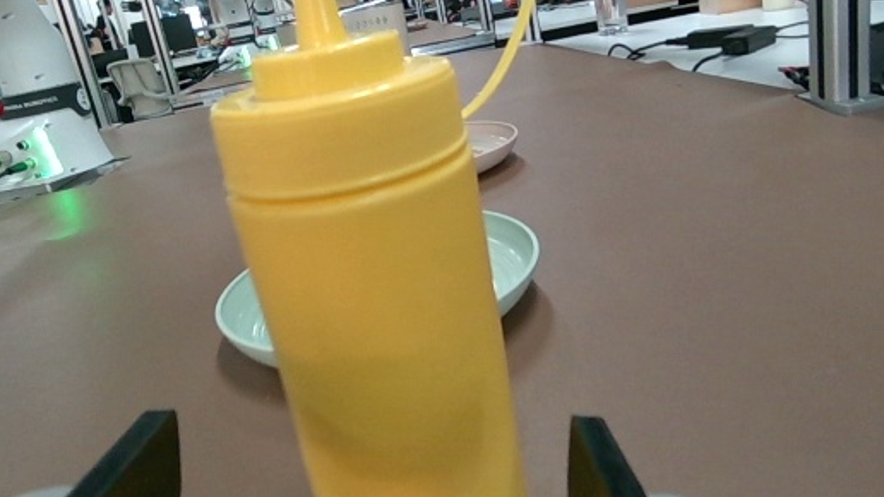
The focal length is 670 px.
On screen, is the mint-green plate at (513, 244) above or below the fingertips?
The mint-green plate at (513, 244) appears above the fingertips in the camera image.
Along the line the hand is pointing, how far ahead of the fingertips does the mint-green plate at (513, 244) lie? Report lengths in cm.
26.6 centimetres along the approach axis.
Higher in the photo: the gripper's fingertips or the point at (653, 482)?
In the photo, the gripper's fingertips appear higher than the point at (653, 482).
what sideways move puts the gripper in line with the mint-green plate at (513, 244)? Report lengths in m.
From here, 0.071 metres to the right.
